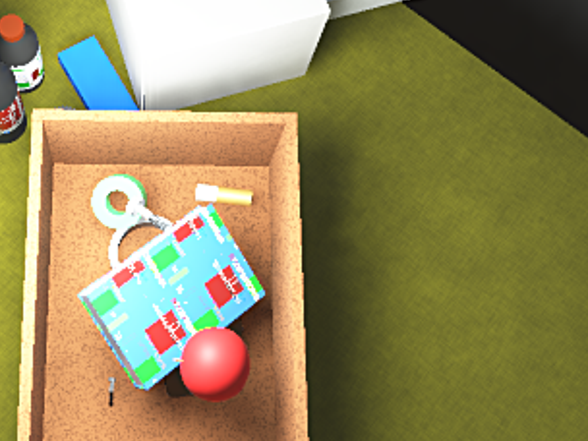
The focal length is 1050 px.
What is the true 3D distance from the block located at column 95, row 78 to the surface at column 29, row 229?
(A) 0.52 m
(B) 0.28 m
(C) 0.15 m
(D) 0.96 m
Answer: B
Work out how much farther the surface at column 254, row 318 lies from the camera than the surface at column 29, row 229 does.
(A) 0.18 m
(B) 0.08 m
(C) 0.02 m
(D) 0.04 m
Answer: A
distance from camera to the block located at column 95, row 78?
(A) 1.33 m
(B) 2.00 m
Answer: A
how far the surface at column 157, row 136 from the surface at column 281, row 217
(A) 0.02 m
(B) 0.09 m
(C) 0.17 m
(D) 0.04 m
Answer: C
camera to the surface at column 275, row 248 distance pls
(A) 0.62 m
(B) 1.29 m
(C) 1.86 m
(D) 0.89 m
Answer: B
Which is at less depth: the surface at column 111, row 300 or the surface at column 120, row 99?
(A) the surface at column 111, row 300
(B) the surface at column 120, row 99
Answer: A
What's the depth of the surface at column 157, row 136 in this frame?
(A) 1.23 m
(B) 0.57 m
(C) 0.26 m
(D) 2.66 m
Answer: A
